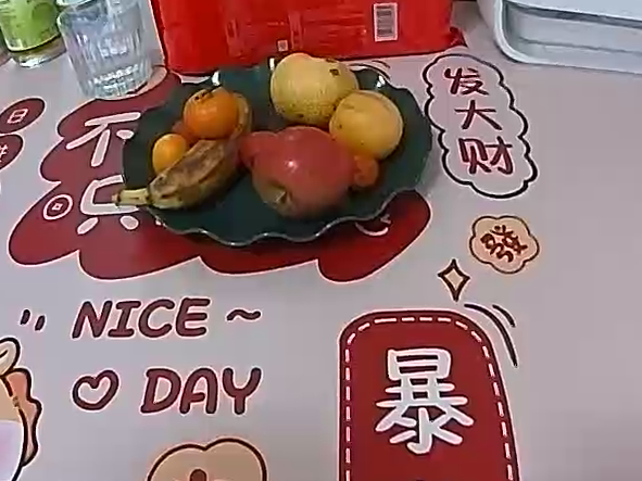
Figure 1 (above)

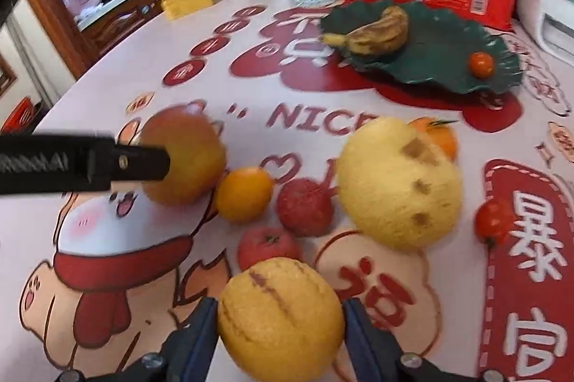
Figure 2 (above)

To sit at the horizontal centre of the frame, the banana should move left.
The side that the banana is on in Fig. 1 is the left.
